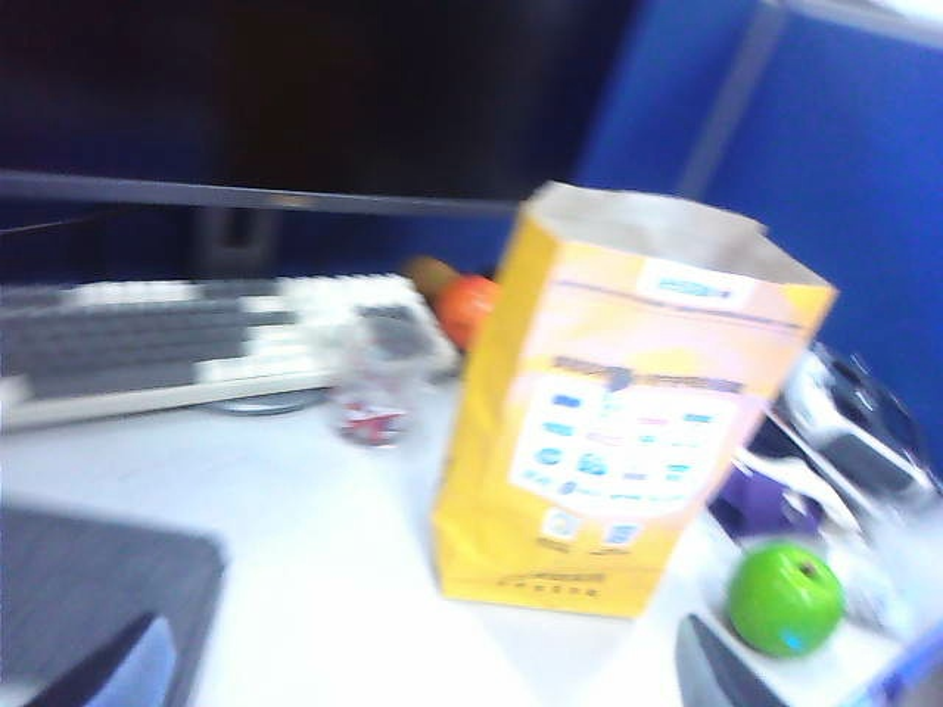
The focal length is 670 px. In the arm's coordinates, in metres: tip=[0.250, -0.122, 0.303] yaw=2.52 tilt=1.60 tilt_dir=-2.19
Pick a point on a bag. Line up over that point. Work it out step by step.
Bag: pixel (626, 427)
Going straight down, the gripper lands: below the image
Error right in the image ≈ 0.112 m
Error up in the image ≈ 0.250 m
Image right, in the arm's axes = (cos(yaw), sin(yaw)) = (cos(2.52), sin(2.52)) = (-0.813, 0.582)
Image up, in the arm's axes = (-sin(yaw), cos(yaw)) = (-0.582, -0.813)
Move = error right × image right + error up × image up = 0.112 × (-0.813, 0.582) + 0.250 × (-0.582, -0.813) = (-0.237, -0.138) m
Target = tip + move = (0.250, -0.122) + (-0.237, -0.138) = (0.013, -0.260) m
Distance to move = √((-0.237)² + (-0.138)²) = 0.274 m
Lined up before the move (within 0.02 m)? 0.274 ≥ 0.02, so no
